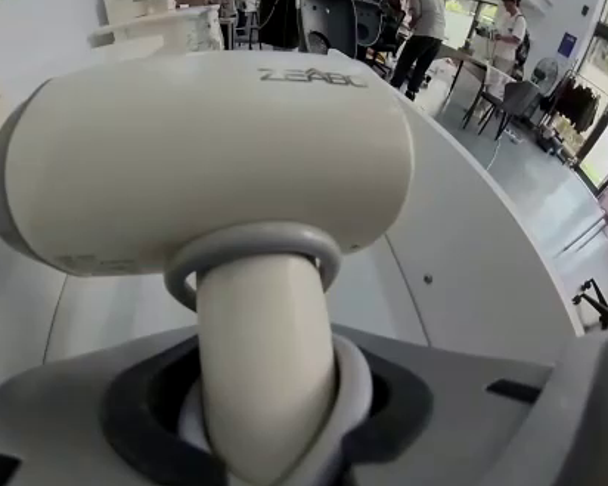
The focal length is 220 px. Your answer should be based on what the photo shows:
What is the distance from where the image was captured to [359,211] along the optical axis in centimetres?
8.1

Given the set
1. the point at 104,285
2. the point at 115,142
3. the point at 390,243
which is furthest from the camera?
the point at 390,243

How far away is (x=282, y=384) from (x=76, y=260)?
0.303 ft

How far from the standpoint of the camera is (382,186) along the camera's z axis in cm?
7.7

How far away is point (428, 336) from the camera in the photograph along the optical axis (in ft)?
0.509

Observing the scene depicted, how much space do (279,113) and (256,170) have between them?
19 mm

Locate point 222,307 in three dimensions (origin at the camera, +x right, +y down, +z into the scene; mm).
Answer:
(-26, 22, 68)

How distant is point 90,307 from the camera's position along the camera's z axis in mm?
124

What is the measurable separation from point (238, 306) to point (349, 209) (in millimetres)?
49

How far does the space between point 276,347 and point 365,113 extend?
80 mm

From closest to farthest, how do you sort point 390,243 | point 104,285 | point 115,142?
point 115,142 → point 104,285 → point 390,243

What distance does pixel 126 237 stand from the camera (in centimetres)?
6.2

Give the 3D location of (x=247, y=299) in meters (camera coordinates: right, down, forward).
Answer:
(-0.017, 0.018, 0.068)

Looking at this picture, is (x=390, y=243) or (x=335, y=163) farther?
(x=390, y=243)

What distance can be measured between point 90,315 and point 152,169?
158mm

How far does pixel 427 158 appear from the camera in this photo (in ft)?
0.473

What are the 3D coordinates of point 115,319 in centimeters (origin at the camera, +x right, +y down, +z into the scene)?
(-13.3, 6.1, 12.5)

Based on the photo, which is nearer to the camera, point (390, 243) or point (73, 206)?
point (73, 206)

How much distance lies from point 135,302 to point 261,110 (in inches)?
6.30

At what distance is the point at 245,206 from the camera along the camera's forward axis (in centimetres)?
6.6

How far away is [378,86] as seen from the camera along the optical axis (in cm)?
7.0

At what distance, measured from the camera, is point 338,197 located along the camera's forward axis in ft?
0.241
